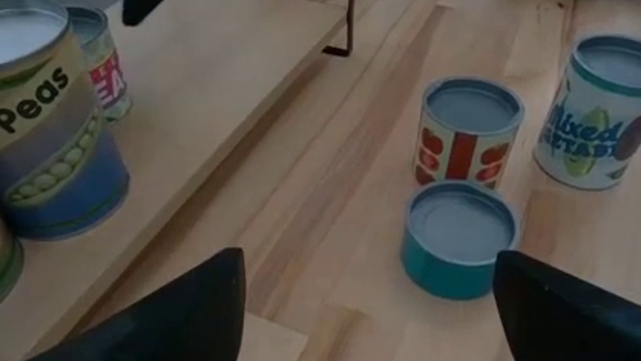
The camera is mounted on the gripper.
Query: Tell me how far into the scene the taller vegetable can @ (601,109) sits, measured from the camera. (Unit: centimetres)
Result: I'd estimate 30.9 cm.
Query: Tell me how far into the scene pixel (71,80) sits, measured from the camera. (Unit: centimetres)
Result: I'd estimate 23.4 cm.
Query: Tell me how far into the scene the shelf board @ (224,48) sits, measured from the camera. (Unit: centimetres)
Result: I'd estimate 40.7 cm.
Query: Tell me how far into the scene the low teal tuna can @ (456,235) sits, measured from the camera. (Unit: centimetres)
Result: I'd estimate 28.9 cm.
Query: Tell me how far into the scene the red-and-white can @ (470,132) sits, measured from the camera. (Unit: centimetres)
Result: I'd estimate 30.1 cm.
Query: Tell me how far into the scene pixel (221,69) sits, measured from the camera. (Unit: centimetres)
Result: I'd estimate 38.3 cm.
